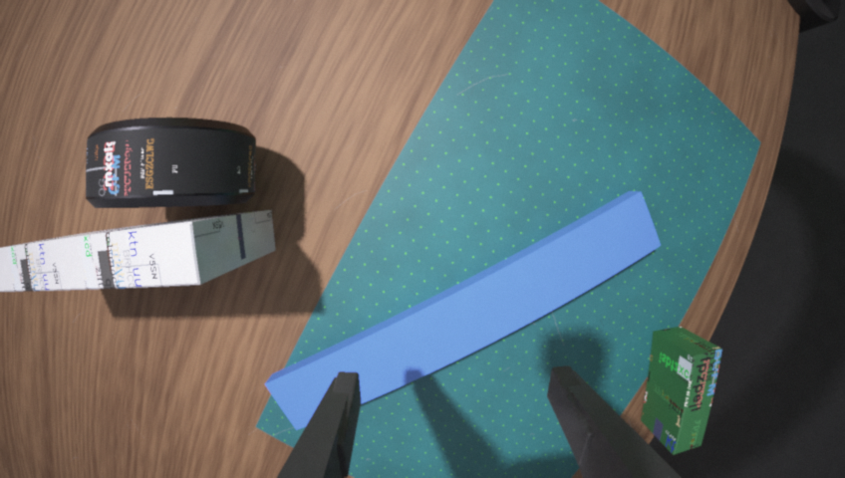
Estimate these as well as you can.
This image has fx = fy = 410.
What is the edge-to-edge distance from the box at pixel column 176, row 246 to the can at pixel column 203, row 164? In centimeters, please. Approximately 0.5 cm
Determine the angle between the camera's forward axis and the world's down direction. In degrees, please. Approximately 7°
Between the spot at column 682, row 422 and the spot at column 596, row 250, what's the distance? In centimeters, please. Approximately 11.6 cm
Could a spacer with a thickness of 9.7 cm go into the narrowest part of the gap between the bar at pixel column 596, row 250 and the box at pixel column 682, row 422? No
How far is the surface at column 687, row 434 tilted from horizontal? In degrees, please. Approximately 0°
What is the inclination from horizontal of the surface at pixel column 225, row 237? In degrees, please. Approximately 90°
